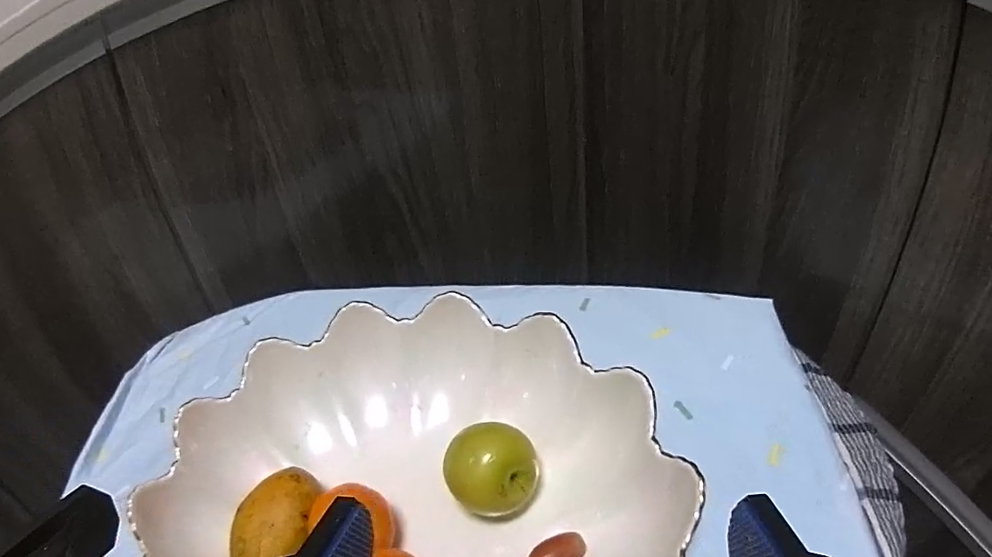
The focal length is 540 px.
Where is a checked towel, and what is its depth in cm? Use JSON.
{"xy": [867, 478], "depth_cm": 28.5}
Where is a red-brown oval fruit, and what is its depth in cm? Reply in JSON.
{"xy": [555, 554], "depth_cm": 25.1}
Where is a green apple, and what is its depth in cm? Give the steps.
Position in the image: (492, 469)
Edges: (470, 426), (514, 515)
Size in the image = sqrt((514 - 470)^2 + (515 - 426)^2) = 99 px
Physical size: about 5.1 cm
Distance from the camera = focal length * physical size / size in the image = 540 * 5.1 / 99 = 27.8 cm
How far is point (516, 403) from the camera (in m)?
0.307
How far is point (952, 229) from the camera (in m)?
0.255
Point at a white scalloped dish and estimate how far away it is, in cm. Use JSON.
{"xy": [611, 434], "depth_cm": 27.0}
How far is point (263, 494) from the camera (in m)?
0.251
